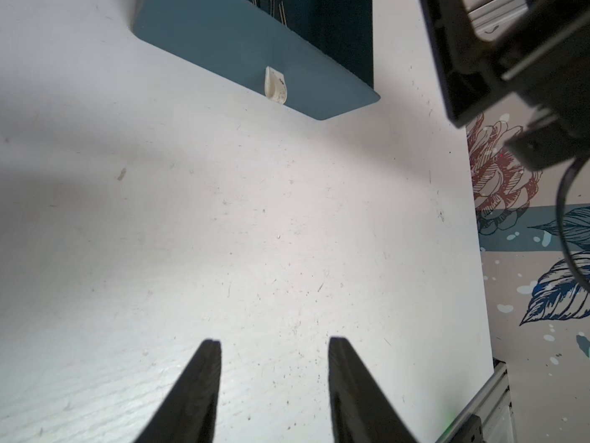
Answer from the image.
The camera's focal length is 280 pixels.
(1) After a 0.08 m push forward along its pointing axis, is the end effector still shy of the drawer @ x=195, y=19? Reply YES or NO.
Solution: YES.
(2) Is the drawer leftwards compared to the claw? Reply YES or NO.
Solution: YES.
(3) Give the up/down error between the gripper's forward axis and the drawer, measured in the wrist camera view. Use m. Reply in plain English.
Solution: About 0.097 m up.
